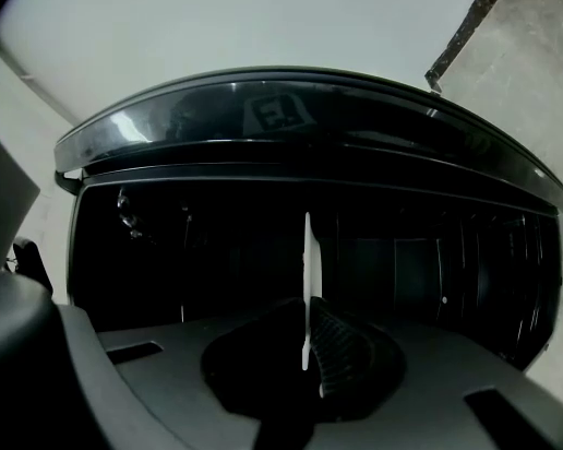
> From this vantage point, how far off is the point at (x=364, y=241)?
43.1 centimeters
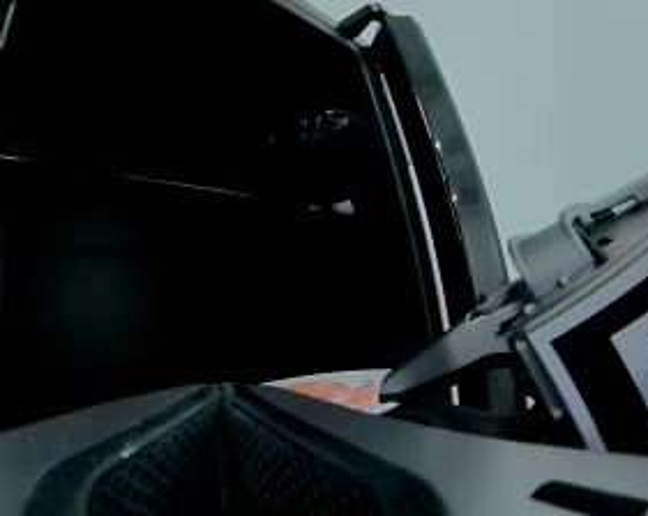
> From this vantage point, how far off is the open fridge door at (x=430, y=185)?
33.9 centimeters
